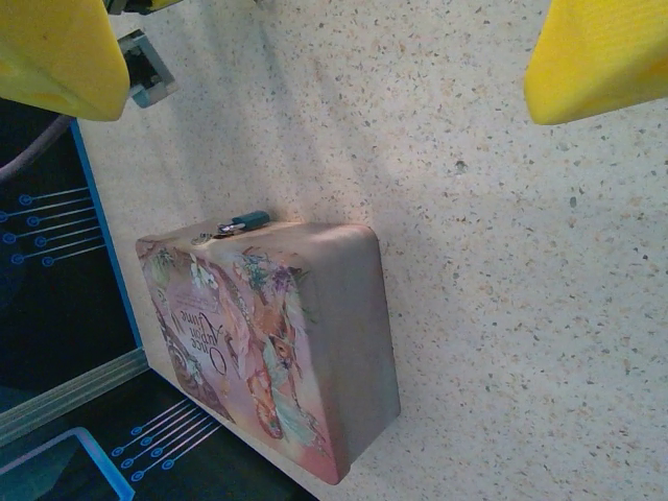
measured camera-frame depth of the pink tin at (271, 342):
287 mm
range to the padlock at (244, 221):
348 mm
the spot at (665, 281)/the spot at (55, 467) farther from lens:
the spot at (55, 467)
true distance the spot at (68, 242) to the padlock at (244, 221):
555 mm
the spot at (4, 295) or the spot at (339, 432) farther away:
the spot at (4, 295)
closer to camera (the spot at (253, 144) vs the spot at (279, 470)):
the spot at (253, 144)
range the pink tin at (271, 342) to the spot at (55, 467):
586 mm
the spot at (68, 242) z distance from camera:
728 mm
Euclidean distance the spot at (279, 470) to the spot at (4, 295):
538 mm
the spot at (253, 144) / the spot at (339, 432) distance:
250 mm
